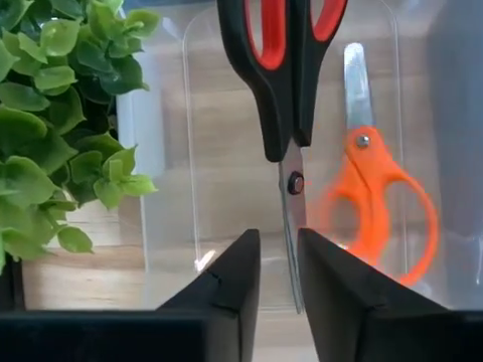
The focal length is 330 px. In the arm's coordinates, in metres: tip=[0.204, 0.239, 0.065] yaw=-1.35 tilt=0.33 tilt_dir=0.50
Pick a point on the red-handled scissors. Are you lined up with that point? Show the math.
Red-handled scissors: pixel (280, 71)
Spot straight below the gripper: (281, 214)
Error right in the image ≈ 0.001 m
Error up in the image ≈ 0.058 m
Image right, in the arm's axes = (cos(yaw), sin(yaw)) = (cos(-1.35), sin(-1.35)) = (0.219, -0.976)
Image up, in the arm's axes = (-sin(yaw), cos(yaw)) = (0.976, 0.219)
Move = error right × image right + error up × image up = 0.001 × (0.219, -0.976) + 0.058 × (0.976, 0.219) = (0.057, 0.012) m
Goal = tip + move = (0.204, 0.239) + (0.057, 0.012) = (0.261, 0.251) m
Distance to move = √(0.057² + 0.012²) = 0.058 m
Lined up (within 0.02 m)? 0.058 ≥ 0.02, so no
